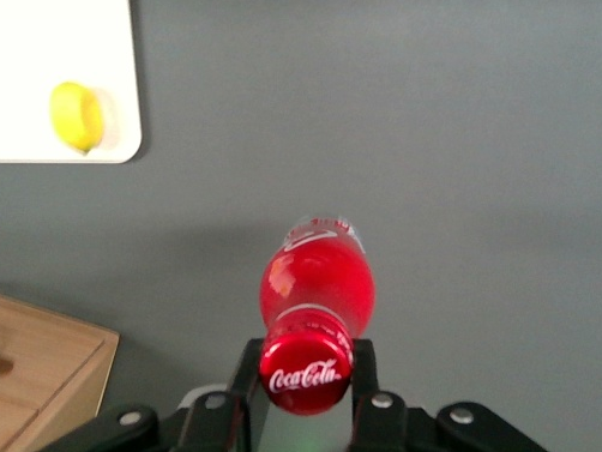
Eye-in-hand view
Q: The bottle stays put; to reach it, must the yellow fruit at (x=76, y=109) move farther from the camera or closer to it?
A: closer
Q: Holding the camera still, in which sideways direction must the yellow fruit at (x=76, y=109) be moved to be centred in the image?
A: right
Q: When the yellow fruit at (x=76, y=109) is moved to the bottle, does it go right or left in the photo?
A: right
Q: With the yellow fruit at (x=76, y=109) as the fixed target, is the bottle moved down or up in the image?
A: up
